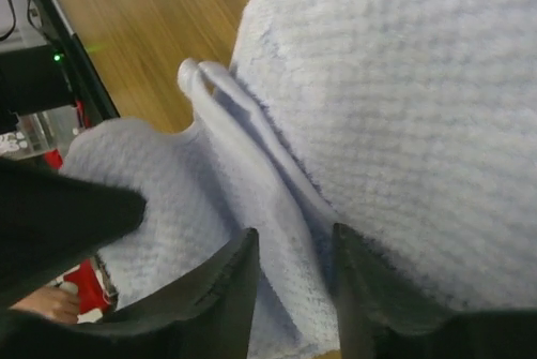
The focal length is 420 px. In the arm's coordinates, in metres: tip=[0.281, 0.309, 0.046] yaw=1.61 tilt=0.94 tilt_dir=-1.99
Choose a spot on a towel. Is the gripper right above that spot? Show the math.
Towel: pixel (447, 80)
Where the gripper would land: (302, 232)
Error right in the picture ≈ 0.043 m
Error up in the picture ≈ 0.062 m
Picture right, in the arm's axes = (cos(yaw), sin(yaw)) = (cos(1.61), sin(1.61)) = (-0.039, 0.999)
Picture up, in the arm's axes = (-sin(yaw), cos(yaw)) = (-0.999, -0.039)
Move = error right × picture right + error up × picture up = 0.043 × (-0.039, 0.999) + 0.062 × (-0.999, -0.039) = (-0.064, 0.041) m
Target = tip + move = (0.281, 0.309) + (-0.064, 0.041) = (0.217, 0.350) m
Distance to move = √((-0.064)² + 0.041²) = 0.076 m
Lined up (within 0.02 m)? 0.076 ≥ 0.02, so no
